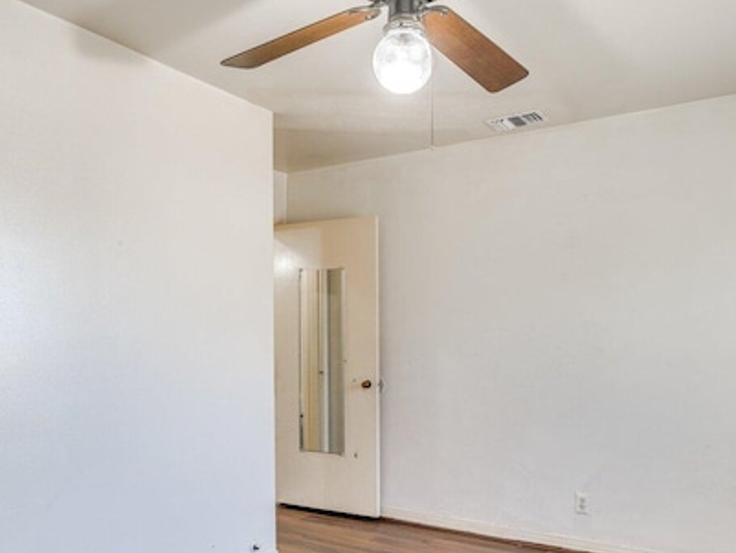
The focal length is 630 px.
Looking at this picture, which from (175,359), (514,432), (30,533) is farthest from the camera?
(514,432)

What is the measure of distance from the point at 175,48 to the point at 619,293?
2.56m

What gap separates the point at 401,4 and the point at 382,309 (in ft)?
9.42

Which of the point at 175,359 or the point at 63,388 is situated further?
the point at 175,359

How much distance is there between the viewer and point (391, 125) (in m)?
3.78

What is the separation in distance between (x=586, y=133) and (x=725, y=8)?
1.28 metres

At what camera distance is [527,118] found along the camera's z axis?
12.0 ft

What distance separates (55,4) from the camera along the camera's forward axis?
8.10 ft

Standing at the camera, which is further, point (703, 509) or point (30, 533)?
point (703, 509)

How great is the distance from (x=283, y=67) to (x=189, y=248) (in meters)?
0.94

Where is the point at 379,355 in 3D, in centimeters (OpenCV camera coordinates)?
(8, 55, 431)

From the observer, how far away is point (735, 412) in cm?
313

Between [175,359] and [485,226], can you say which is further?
[485,226]

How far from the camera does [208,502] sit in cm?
301

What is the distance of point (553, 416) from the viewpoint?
365 cm

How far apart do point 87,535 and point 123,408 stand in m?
0.53

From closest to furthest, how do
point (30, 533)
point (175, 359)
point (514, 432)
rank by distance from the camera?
point (30, 533) → point (175, 359) → point (514, 432)

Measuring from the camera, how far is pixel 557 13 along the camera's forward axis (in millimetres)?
2466

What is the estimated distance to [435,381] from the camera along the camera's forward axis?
13.5 ft

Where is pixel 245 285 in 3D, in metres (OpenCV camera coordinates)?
(-0.65, 0.06, 3.34)

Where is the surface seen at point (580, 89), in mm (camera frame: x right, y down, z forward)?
(1048, -908, 3203)

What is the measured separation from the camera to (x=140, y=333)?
278 centimetres

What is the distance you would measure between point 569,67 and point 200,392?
7.48 feet
